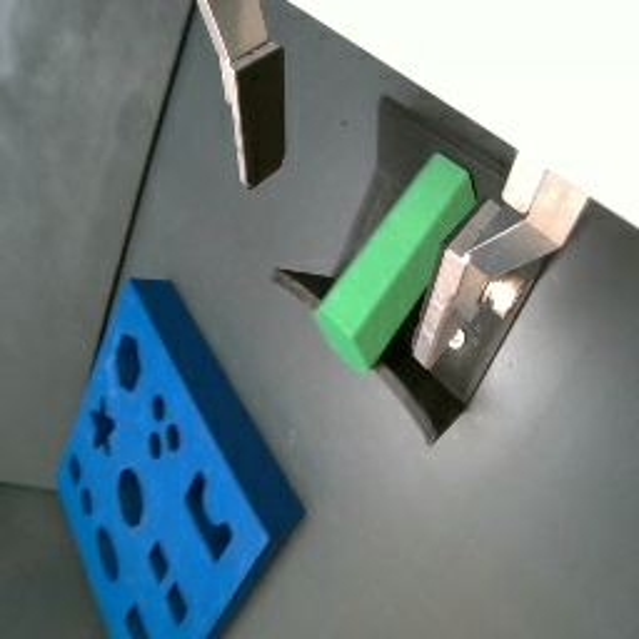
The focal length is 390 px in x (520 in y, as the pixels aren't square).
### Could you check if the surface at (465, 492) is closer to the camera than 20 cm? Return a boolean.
False

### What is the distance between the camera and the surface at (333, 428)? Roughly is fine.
Roughly 31 cm.

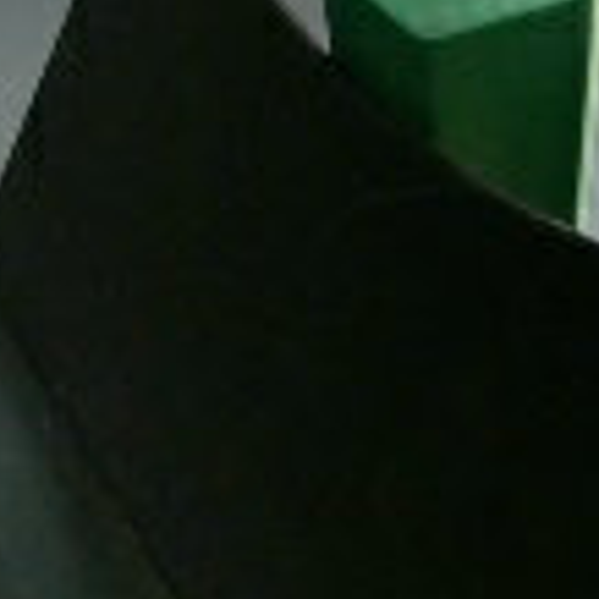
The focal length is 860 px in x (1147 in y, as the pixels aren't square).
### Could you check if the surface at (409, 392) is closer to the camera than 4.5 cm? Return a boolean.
False

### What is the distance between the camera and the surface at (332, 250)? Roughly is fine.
Roughly 11 cm.

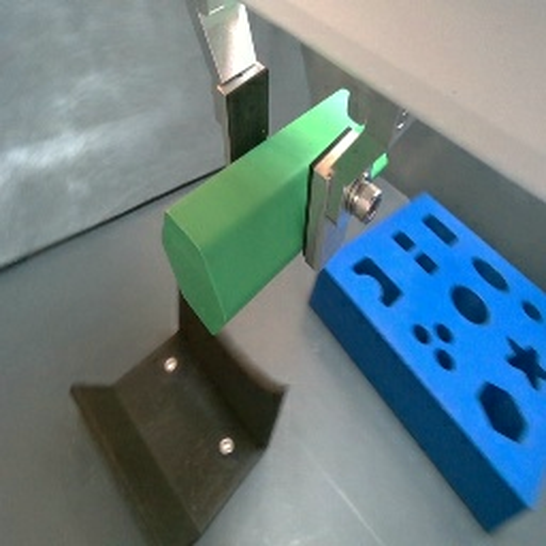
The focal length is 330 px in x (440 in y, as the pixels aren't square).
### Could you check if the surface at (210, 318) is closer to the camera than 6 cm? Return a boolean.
False

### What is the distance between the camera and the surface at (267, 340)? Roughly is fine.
Roughly 35 cm.

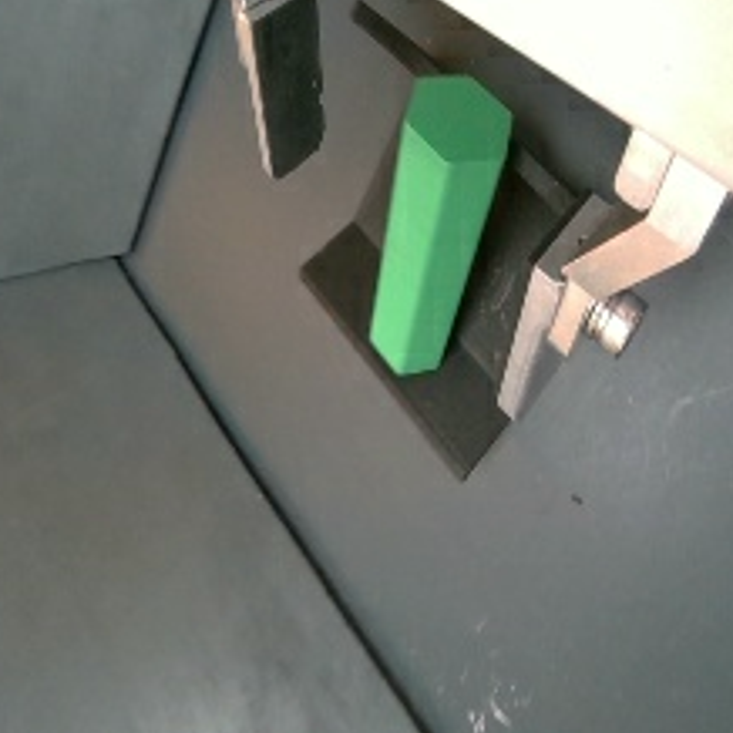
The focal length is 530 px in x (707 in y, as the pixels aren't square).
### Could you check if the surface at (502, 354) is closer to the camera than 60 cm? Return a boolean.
True

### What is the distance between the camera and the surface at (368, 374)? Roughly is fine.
Roughly 31 cm.

